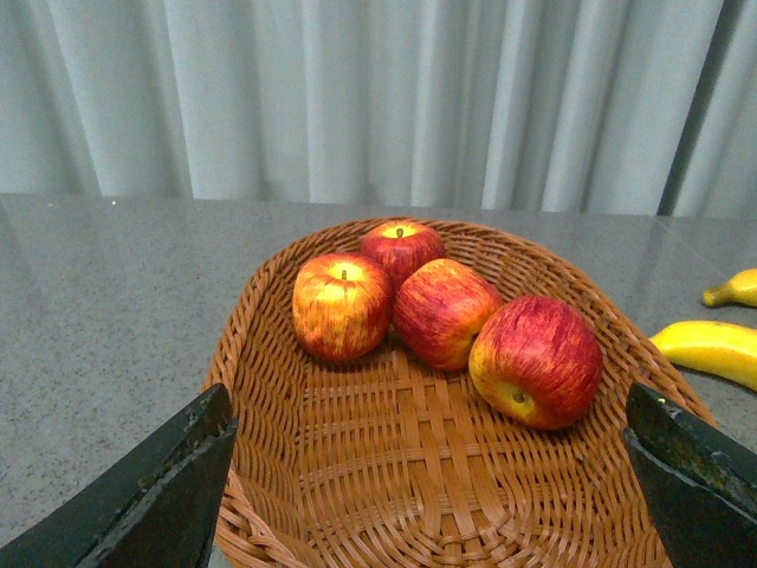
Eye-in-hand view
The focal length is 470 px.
**Question:** how far is the apples at pixel (x=539, y=360) in front of gripper along the direction its pointing
**Answer:** Around 109mm.

**Question:** can u tell if the apples at pixel (x=539, y=360) is left or right of gripper
**Answer:** Right.

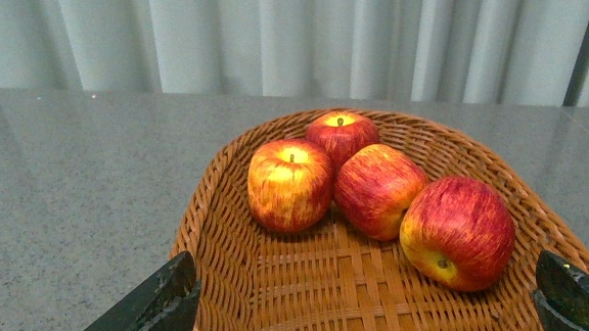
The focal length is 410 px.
**Question:** how far is the basket at pixel (x=332, y=330) in front of gripper along the direction its pointing
**Answer:** Around 88mm.

